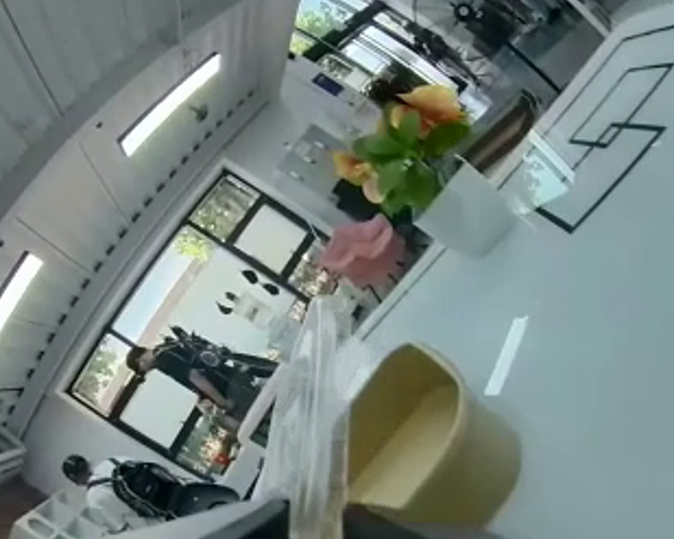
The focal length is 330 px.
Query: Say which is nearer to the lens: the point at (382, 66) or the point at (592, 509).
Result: The point at (592, 509).
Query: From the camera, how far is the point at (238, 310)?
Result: 3.41 meters.
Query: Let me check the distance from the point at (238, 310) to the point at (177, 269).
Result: 0.91 meters.
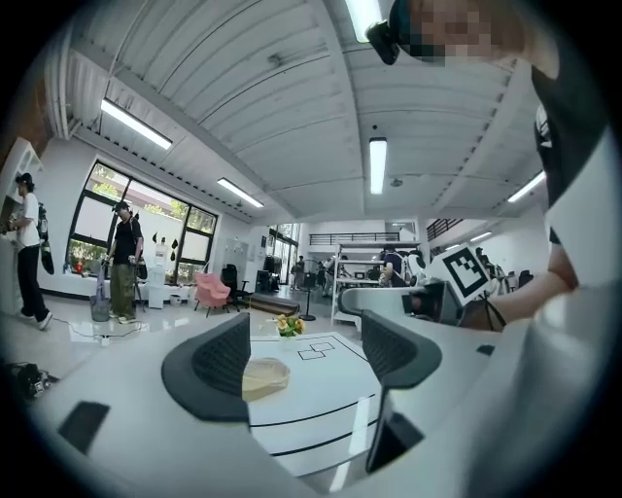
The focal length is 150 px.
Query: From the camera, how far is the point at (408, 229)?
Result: 3.47 meters.
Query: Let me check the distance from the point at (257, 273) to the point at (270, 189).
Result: 2.76 meters.
